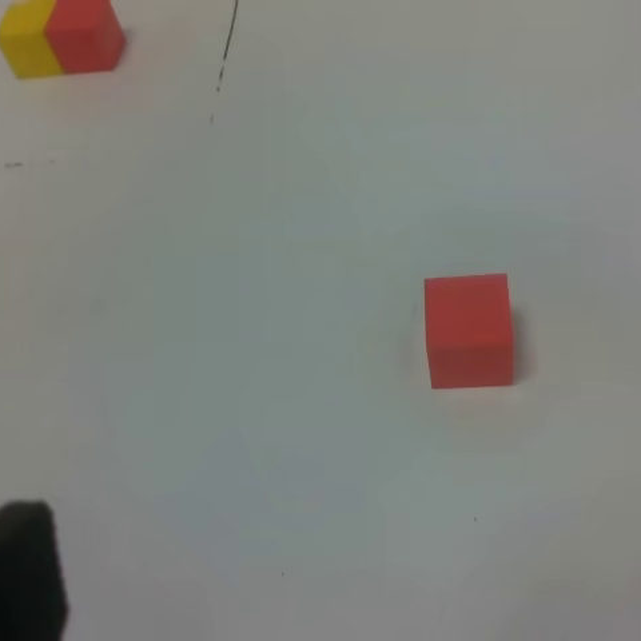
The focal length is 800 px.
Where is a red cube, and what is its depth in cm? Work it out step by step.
Pixel: (468, 330)
Opposite edges: (467, 275), (472, 387)
Apparent size = sqrt((472 - 467)^2 + (387 - 275)^2) = 112 px
Physical size: about 5.0 cm
Depth = focal length * physical size / apparent size = 800 * 5.0 / 112 = 35.7 cm
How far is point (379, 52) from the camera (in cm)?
53.2
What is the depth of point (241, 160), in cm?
48.2
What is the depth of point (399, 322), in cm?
39.2
